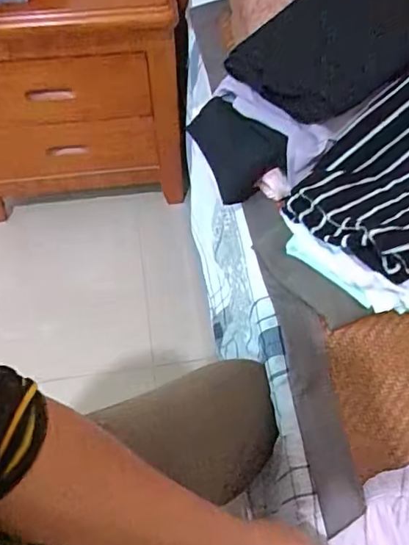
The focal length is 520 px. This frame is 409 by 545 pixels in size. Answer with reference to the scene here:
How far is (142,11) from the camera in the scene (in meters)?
0.86

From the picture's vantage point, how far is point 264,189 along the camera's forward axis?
2.180ft

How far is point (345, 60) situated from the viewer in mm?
598

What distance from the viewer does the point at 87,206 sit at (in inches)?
51.16

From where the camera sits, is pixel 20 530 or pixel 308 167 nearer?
pixel 20 530

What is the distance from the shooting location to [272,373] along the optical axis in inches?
22.55

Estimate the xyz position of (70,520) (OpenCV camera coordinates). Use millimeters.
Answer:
(-86, 158, 323)

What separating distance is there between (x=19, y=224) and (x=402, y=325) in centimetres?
103.7

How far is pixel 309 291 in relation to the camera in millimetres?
585

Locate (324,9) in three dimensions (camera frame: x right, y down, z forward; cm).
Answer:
(13.8, -29.9, 60.6)

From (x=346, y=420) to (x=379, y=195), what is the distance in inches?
9.61

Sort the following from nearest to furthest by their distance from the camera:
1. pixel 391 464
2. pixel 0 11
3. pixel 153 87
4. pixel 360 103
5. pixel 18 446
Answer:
pixel 18 446, pixel 391 464, pixel 360 103, pixel 0 11, pixel 153 87

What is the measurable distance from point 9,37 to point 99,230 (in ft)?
1.77

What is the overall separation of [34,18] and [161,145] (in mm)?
336

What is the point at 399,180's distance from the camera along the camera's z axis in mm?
573

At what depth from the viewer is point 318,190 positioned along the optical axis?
576mm

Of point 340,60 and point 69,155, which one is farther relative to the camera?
point 69,155

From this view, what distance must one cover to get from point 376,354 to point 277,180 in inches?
9.55

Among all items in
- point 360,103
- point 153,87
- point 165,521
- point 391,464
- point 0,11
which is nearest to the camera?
point 165,521

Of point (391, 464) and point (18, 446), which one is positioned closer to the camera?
point (18, 446)

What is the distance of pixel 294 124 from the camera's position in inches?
23.51

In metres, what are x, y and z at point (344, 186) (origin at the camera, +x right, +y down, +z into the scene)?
(0.156, -0.094, 0.575)

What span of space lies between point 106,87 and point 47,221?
0.45 m
